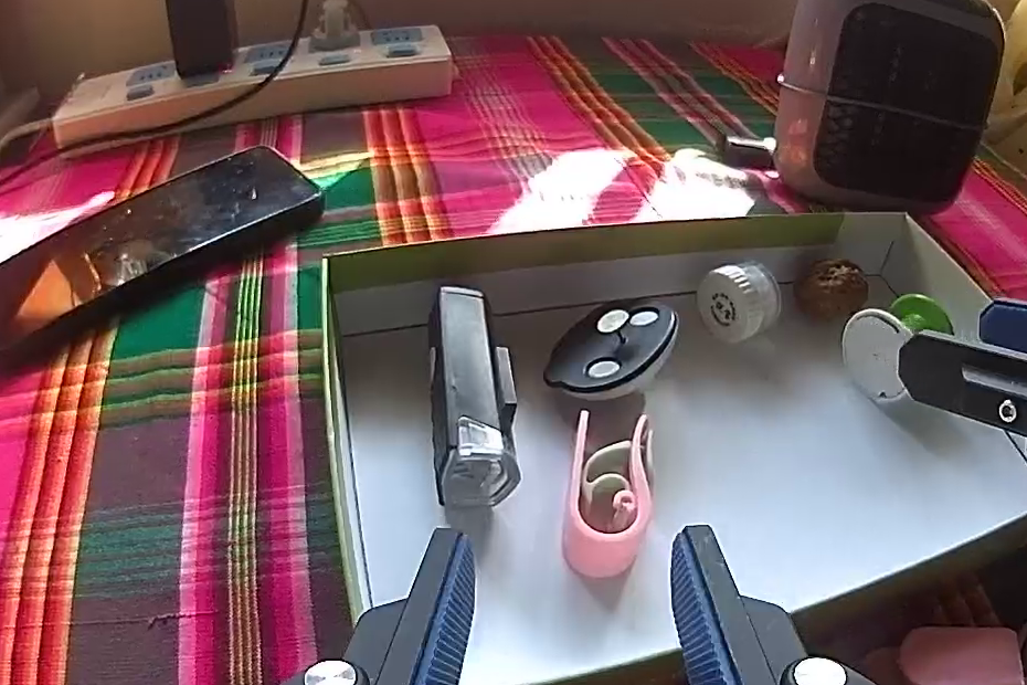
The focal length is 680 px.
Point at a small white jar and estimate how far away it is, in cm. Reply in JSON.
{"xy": [739, 299], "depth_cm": 23.1}
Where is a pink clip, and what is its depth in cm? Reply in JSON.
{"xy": [609, 496], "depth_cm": 18.3}
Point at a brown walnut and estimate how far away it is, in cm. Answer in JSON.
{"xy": [833, 288], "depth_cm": 24.5}
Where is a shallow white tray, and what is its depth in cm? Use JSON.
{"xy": [791, 507], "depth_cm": 19.8}
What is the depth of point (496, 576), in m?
0.173
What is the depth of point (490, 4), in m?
0.486
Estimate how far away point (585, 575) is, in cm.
17.5
